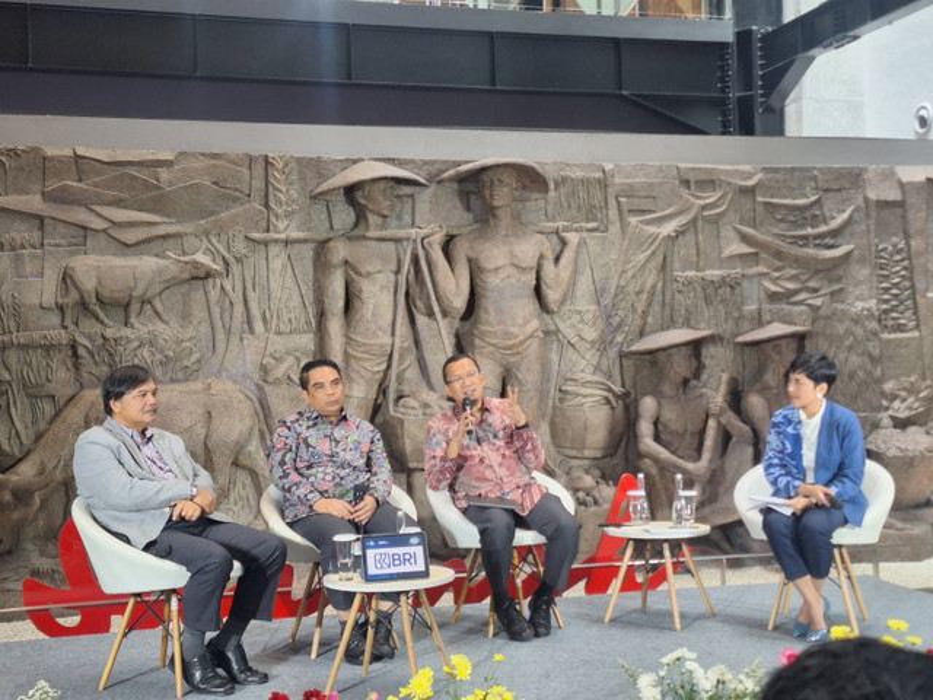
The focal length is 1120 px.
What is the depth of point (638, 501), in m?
4.941
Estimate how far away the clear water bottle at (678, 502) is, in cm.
476.6
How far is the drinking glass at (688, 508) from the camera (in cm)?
477.3
